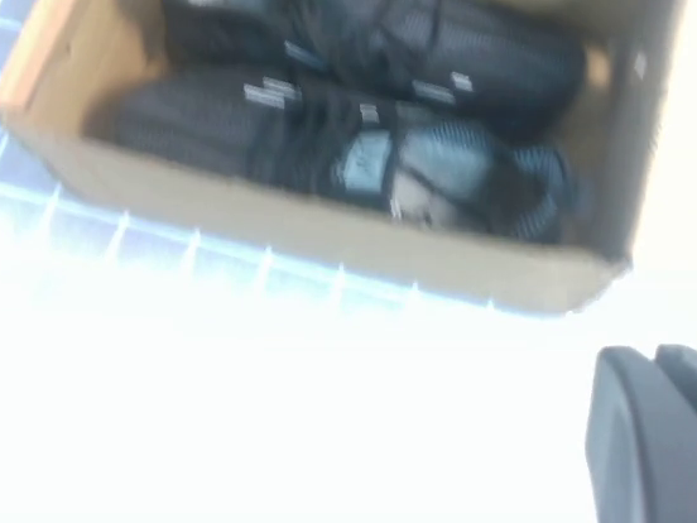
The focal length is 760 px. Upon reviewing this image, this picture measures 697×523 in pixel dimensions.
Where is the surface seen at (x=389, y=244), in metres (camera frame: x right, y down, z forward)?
(0.021, -0.009, 0.395)

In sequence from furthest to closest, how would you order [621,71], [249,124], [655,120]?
1. [621,71]
2. [249,124]
3. [655,120]

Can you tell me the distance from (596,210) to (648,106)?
0.074m

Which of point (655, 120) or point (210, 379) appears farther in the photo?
point (210, 379)

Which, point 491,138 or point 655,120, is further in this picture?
point 491,138

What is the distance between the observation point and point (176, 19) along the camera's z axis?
0.452 meters

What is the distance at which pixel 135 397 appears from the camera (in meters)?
0.460

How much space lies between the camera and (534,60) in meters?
0.459

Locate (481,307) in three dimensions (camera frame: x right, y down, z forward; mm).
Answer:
(82, 29, 469)

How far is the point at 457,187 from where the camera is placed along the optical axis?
443 mm

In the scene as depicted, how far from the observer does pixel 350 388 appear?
458 mm

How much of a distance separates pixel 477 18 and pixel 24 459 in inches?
14.80

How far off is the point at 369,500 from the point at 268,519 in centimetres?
5.9

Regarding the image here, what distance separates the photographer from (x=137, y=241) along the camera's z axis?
48.9 cm

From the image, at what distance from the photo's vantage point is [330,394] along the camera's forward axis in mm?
457

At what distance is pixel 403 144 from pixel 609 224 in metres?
0.118

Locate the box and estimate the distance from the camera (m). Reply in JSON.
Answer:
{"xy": [278, 217], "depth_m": 0.401}

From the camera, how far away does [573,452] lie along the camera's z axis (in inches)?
17.46
